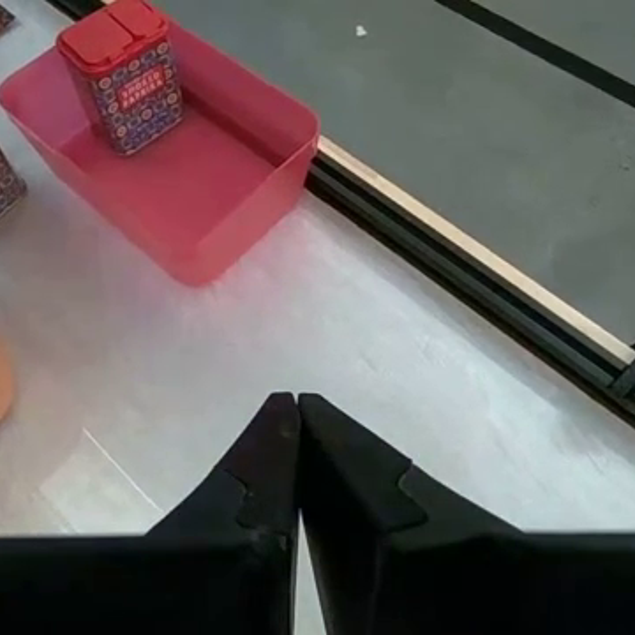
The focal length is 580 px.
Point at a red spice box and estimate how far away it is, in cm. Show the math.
Location: (117, 50)
Endpoints: (82, 96), (172, 56)
Apparent size = sqrt((172 - 82)**2 + (96 - 56)**2) = 98 px
Physical size ~ 6.5 cm
Distance from the camera = focal length * physical size / apparent size = 580 * 6.5 / 98 = 38.5 cm
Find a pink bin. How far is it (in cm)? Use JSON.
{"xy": [194, 196], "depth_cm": 40.7}
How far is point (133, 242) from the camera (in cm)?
39.5
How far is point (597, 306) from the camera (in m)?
1.309
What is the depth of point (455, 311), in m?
0.366
